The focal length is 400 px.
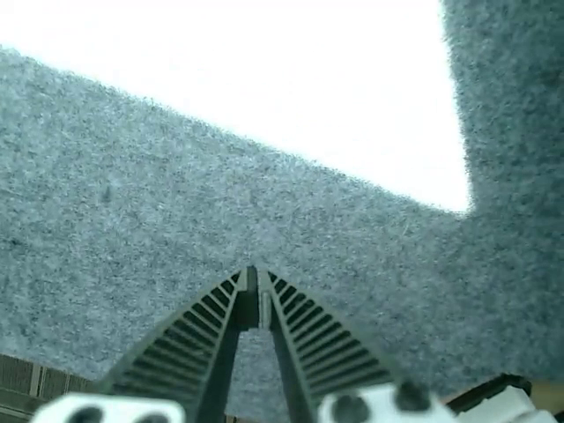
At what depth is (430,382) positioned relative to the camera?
0.751 feet

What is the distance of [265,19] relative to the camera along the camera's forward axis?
0.165 meters

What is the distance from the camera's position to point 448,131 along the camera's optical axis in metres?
0.179

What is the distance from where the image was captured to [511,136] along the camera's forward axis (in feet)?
0.587

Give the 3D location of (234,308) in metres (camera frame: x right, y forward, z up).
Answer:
(-0.013, 0.115, -0.028)

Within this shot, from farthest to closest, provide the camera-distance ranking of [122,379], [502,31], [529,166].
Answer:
[529,166]
[502,31]
[122,379]

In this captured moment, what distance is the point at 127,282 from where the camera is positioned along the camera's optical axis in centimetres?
21.5

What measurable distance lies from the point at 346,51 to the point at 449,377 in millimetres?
184

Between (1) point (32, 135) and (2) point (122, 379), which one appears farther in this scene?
(1) point (32, 135)

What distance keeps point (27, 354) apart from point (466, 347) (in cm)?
25.0

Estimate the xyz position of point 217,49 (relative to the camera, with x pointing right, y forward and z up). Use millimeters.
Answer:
(-27, 170, 69)

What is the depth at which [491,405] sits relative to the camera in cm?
23.2

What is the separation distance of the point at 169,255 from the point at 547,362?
0.215 meters

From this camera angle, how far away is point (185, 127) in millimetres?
183

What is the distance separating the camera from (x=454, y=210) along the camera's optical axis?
0.193m

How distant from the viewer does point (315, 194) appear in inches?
7.58

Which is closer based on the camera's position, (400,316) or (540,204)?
(540,204)

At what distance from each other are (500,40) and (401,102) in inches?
1.79

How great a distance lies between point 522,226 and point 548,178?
0.084 feet

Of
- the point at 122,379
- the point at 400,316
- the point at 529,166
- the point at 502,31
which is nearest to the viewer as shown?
the point at 122,379

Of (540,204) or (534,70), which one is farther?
(540,204)

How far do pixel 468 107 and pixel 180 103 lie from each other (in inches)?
5.02

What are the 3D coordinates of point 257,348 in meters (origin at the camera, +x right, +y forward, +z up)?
(-0.013, 0.229, -0.078)
